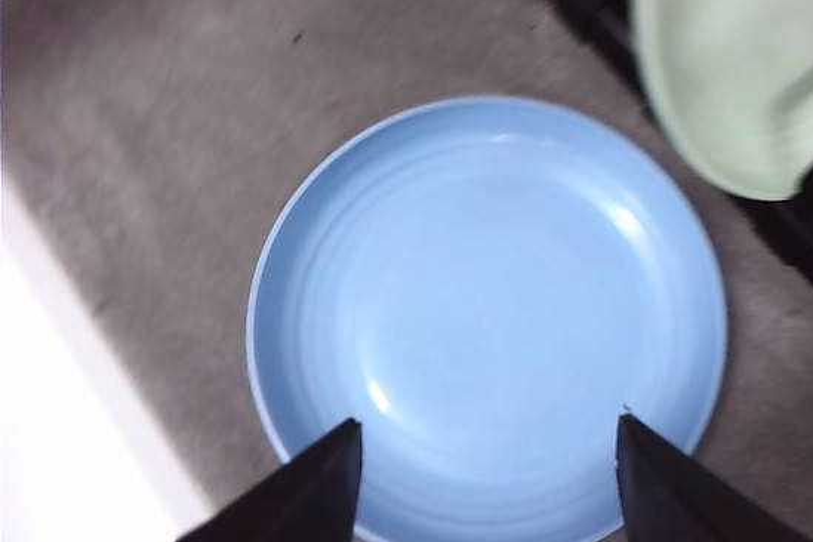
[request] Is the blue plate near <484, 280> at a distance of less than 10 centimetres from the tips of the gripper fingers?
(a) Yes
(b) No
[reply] b
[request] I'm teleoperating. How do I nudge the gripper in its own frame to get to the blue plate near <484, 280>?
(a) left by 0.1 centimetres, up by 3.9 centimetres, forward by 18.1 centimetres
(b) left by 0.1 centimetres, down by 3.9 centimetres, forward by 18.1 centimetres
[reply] b
